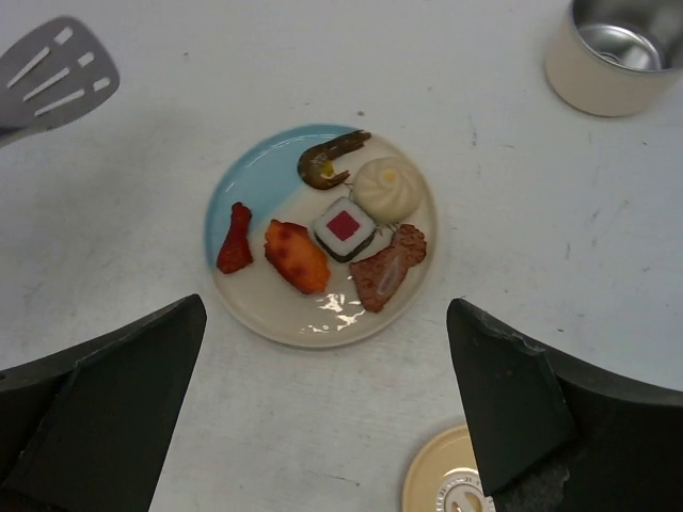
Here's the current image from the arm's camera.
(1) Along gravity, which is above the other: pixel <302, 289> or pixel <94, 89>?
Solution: pixel <94, 89>
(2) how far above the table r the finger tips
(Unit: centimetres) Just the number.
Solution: 20.5
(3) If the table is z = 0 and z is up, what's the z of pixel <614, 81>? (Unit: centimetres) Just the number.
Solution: 4.3
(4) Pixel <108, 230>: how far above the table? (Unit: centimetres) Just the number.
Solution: 0.0
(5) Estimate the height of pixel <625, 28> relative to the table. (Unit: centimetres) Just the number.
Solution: 1.7
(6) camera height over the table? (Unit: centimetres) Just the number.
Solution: 35.1
